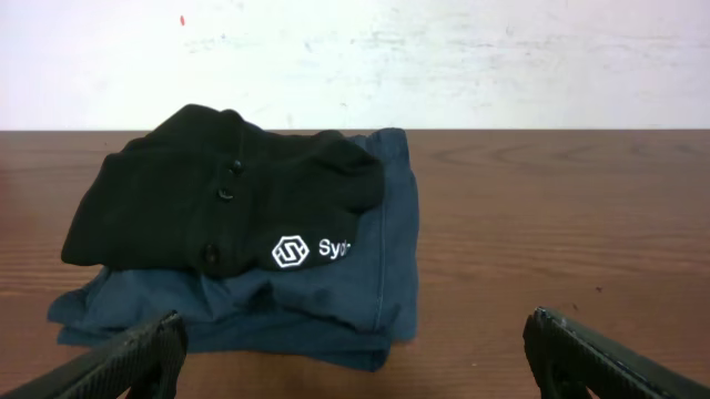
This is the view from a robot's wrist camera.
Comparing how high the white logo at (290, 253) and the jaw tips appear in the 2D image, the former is higher.
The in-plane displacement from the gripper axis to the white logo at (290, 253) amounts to 44 millimetres to the left and 65 millimetres down.
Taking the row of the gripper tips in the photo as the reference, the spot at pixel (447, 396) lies below it.
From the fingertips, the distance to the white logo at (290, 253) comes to 151 millimetres.
